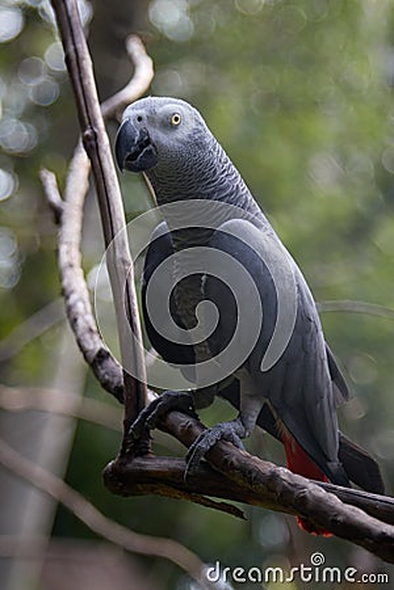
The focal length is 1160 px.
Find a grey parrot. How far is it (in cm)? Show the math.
Location: (277, 282)
Opposite edges: (143, 101), (317, 479)
Span in the image = sqrt((317 - 143)^2 + (479 - 101)^2) = 416 px
Actual span ≈ 29.0 cm
Distance = focal length * actual span / span in the image = 1160 * 29.0 / 416 = 80.9 cm
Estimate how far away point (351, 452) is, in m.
0.780
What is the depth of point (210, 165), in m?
0.819
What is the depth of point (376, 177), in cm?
118.7
